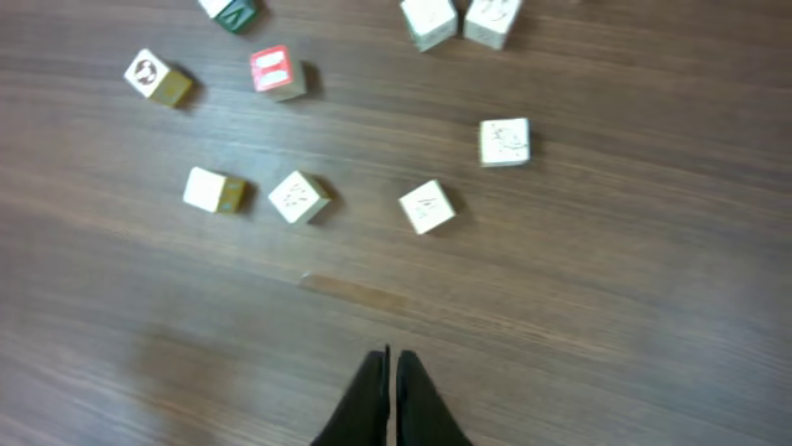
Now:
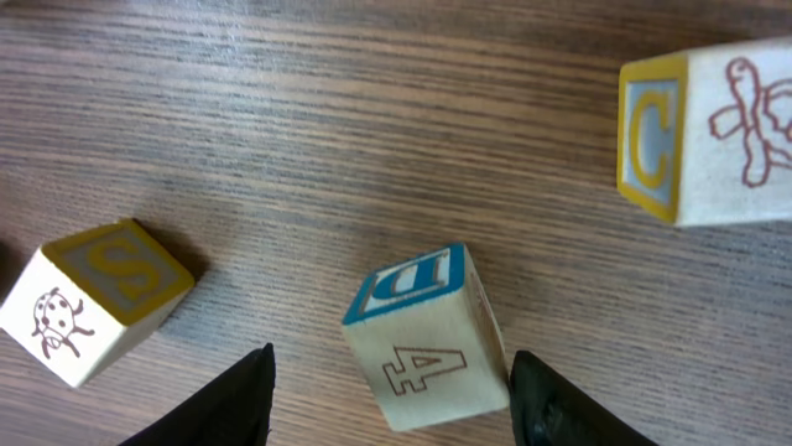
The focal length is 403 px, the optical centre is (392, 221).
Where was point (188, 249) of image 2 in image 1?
[323, 186]
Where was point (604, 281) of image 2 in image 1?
[479, 200]
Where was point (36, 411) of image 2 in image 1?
[231, 265]
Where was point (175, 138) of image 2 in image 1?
[326, 143]
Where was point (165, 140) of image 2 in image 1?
[322, 144]
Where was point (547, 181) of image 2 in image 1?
[457, 162]
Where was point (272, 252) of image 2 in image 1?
[356, 188]
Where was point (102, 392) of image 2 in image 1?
[267, 253]
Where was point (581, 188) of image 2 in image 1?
[469, 165]
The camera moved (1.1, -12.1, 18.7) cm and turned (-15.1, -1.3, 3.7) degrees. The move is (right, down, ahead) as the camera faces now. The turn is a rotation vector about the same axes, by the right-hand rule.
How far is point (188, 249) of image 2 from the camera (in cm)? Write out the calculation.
Same point in image 1: (323, 186)
Lens distortion: small
Corrected for the turn = (323, 186) rotated by (15.1, 1.3, -3.7) degrees = (323, 79)
Disparity in y = 79 − 249 = -170 px
Pixels from centre = 79 − 221 = -142 px
Depth = (focal length × move down − pixels from centre × move ahead) / disparity = (403 × (-12.1) − (-142) × 18.7) / (-170) = (-4876.3 − (-2655.4)) / (-170) = -2220.9 / (-170) = 13.1 cm
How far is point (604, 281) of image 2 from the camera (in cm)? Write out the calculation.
Same point in image 1: (479, 200)
Lens distortion: small
Corrected for the turn = (479, 200) rotated by (15.1, 1.3, -3.7) degrees = (488, 83)
Disparity in y = 83 − 281 = -198 px
Pixels from centre = 83 − 221 = -138 px
Depth = (focal length × move down − pixels from centre × move ahead) / disparity = (403 × (-12.1) − (-138) × 18.7) / (-198) = (-4876.3 − (-2580.6)) / (-198) = -2295.7 / (-198) = 11.6 cm
